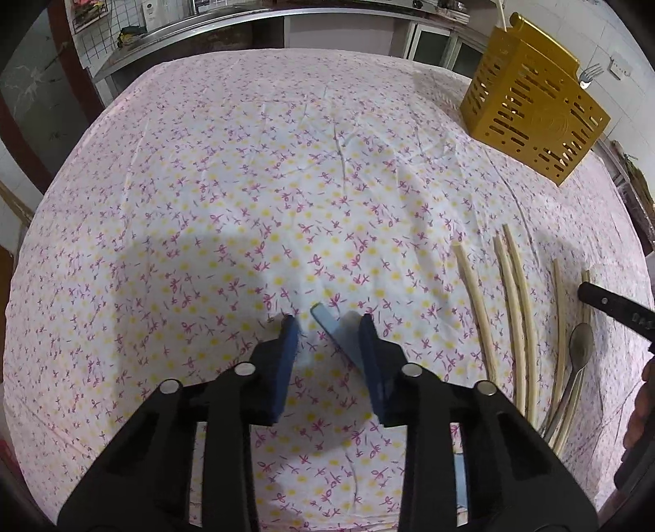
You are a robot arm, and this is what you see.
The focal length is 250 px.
> Please verify whether the lens is less than 21in from the spot at pixel (312, 88). Write 1 for yes and 0 for no.
1
> Find the depth of the spot at pixel (197, 153). Use inches.
6.5in.
> Say which is more distant from the camera: the spot at pixel (533, 168) or the spot at pixel (452, 296).
The spot at pixel (533, 168).
> Estimate the distance from the camera to the spot at pixel (475, 82). Use inches.
7.7in.
